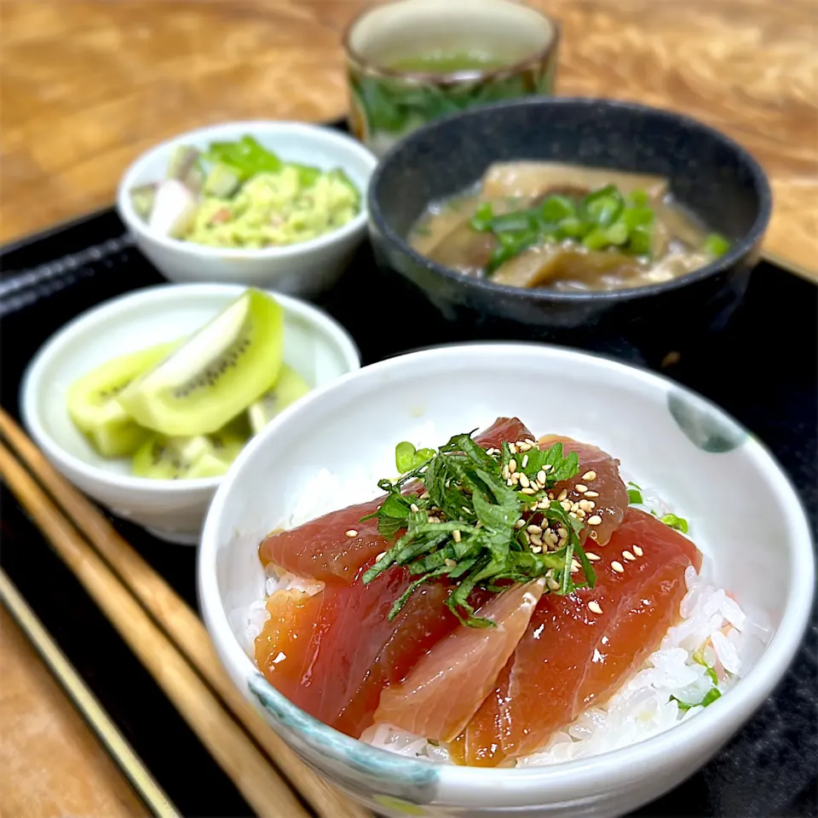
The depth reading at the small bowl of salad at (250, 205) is 18.2 inches.
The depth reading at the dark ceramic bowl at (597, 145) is 17.6 inches.
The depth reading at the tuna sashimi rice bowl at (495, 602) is 11.1 inches.
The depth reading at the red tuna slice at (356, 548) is 11.7 inches.
